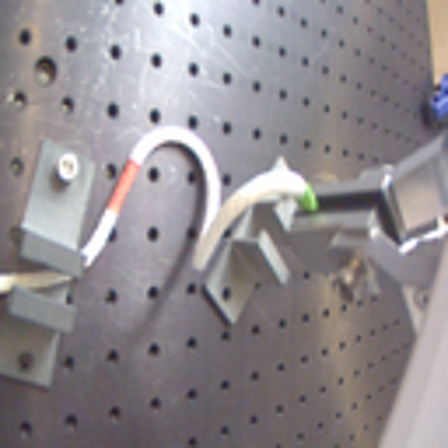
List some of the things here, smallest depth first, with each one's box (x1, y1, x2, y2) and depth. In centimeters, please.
1. gray metal bracket: [0, 140, 94, 388]; 13.8 cm
2. gray metal bracket: [206, 200, 298, 322]; 22.7 cm

